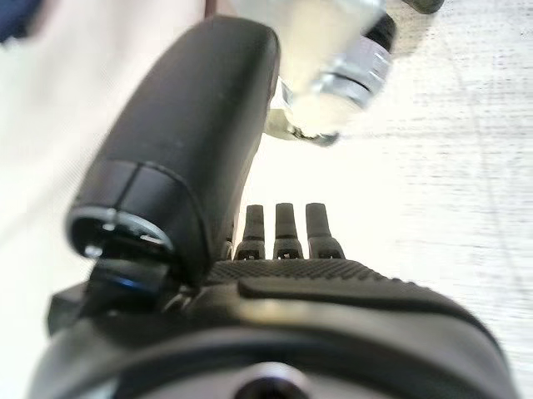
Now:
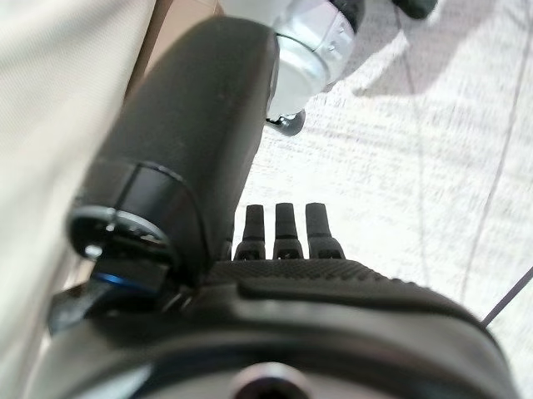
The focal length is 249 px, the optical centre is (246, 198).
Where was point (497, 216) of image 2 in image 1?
out of view
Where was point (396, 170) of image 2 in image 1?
[447, 157]
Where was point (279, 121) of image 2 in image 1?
[317, 137]
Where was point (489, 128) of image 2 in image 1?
out of view
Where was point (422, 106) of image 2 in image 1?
[459, 89]
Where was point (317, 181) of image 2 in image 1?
[366, 184]
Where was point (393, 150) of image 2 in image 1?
[439, 137]
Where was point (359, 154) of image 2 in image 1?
[404, 149]
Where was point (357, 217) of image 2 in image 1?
[417, 212]
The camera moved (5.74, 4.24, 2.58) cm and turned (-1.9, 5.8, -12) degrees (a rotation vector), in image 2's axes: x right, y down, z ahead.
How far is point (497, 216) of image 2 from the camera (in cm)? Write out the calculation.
Match in image 1: out of view, so can't triangulate
Depth ≈ 55.0 cm
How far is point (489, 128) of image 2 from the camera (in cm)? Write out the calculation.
Match in image 1: out of view, so can't triangulate
Depth ≈ 53.8 cm
